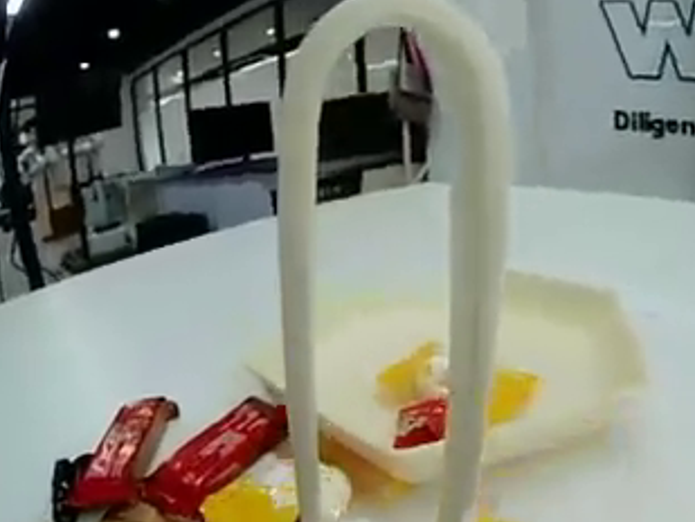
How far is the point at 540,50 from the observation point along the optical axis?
2.246 meters

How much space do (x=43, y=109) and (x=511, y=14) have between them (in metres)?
2.608

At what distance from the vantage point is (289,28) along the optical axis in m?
4.040

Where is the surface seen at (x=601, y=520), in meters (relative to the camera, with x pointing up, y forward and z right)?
(-0.096, 0.140, 0.095)

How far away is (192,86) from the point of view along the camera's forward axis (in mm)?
5171

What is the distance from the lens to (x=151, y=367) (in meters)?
0.309

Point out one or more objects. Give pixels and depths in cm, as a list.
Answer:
- tray [574, 381]: 22.0 cm

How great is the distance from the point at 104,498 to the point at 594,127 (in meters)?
2.649

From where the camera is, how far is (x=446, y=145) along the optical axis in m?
2.628

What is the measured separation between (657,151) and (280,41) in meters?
3.406

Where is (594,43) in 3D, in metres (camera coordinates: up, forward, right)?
(1.190, 2.097, 1.284)

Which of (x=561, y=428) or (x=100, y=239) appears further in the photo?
(x=100, y=239)

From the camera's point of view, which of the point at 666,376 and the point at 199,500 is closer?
the point at 199,500

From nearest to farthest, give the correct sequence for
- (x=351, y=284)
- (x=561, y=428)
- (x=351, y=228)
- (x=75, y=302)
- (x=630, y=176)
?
(x=561, y=428) → (x=351, y=284) → (x=75, y=302) → (x=351, y=228) → (x=630, y=176)

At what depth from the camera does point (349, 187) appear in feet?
8.081

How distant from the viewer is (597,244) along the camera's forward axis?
1.666ft

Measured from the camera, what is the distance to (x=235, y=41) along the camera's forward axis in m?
4.552

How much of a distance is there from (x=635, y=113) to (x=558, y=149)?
1.621 feet
